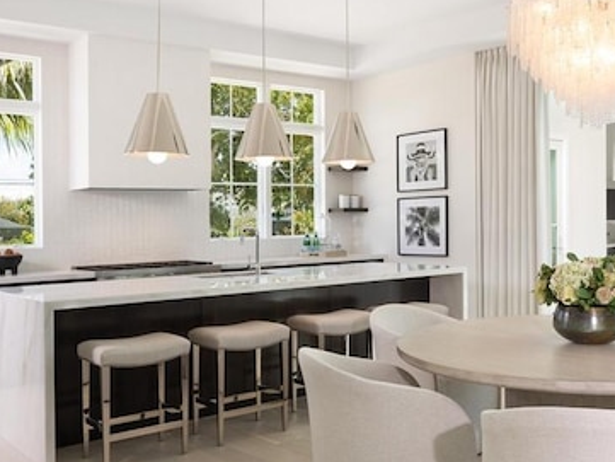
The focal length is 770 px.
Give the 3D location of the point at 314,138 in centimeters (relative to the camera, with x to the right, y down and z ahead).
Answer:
(8, -95, 801)

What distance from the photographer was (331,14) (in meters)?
6.39

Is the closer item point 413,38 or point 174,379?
point 174,379

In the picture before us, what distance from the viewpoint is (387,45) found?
7.16 metres

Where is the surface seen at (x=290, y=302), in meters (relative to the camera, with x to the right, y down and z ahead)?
(-0.11, 0.46, 4.95)

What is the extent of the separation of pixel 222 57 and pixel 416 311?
12.9ft

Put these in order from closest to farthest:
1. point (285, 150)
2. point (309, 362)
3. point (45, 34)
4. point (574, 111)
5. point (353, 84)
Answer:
1. point (309, 362)
2. point (574, 111)
3. point (285, 150)
4. point (45, 34)
5. point (353, 84)

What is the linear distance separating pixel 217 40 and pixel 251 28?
1.16 feet

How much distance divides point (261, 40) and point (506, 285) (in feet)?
10.0

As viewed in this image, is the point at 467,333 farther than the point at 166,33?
No

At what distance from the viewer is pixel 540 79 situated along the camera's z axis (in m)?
3.74

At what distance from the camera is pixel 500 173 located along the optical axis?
632 cm

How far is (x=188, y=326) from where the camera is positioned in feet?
14.8

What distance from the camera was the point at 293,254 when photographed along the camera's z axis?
7731 millimetres

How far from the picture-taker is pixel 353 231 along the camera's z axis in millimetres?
8046

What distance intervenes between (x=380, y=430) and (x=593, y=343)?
931 mm

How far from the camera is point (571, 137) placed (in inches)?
320

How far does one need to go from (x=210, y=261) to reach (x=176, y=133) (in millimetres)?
2706

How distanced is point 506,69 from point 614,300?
3.88 m

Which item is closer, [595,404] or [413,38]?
[595,404]

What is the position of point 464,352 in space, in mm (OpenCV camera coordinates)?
(573, 442, 2757)

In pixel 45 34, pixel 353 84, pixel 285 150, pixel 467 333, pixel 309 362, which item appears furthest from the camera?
pixel 353 84

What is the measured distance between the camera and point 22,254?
20.3 feet
